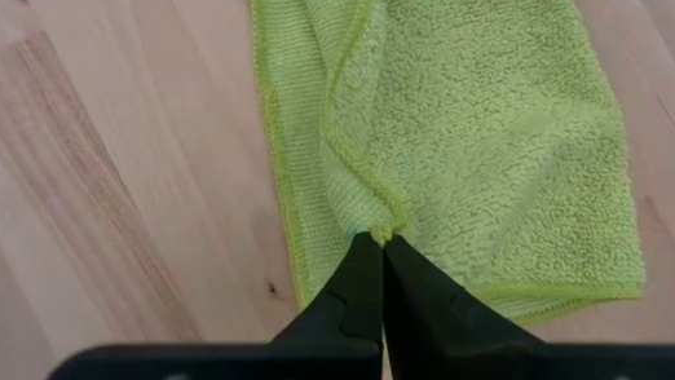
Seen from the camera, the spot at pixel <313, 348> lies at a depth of 3.5 centimeters.
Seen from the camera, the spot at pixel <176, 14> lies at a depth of 16.4 centimeters.
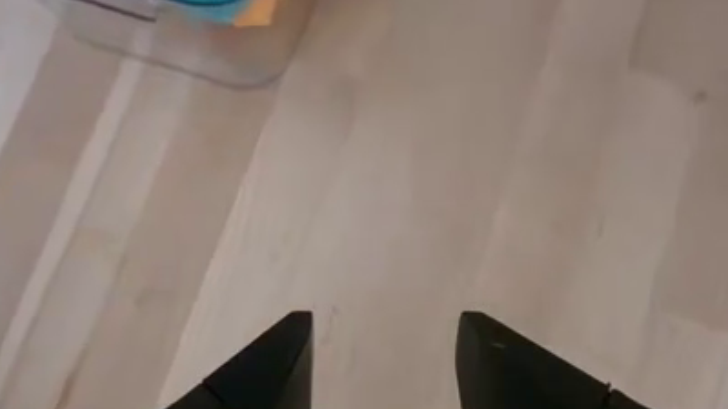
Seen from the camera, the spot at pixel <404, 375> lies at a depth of 31.2 centimeters.
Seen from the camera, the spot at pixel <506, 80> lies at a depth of 35.1 centimeters.
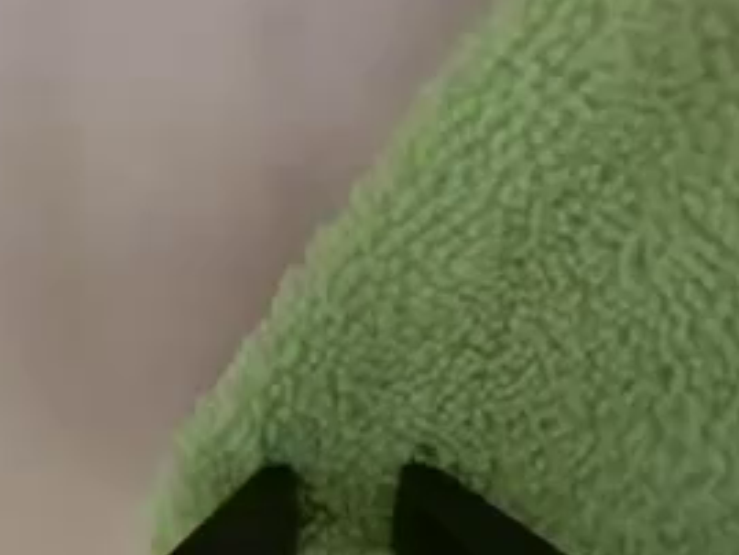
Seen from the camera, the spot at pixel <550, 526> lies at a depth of 10.3 centimeters.
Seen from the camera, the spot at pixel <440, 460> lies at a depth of 10.3 centimeters.
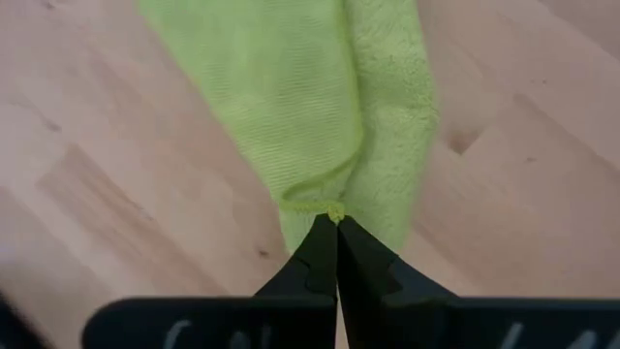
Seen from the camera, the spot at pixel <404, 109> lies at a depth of 16.2 centimeters.
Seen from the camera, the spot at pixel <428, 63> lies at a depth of 17.5 centimeters.
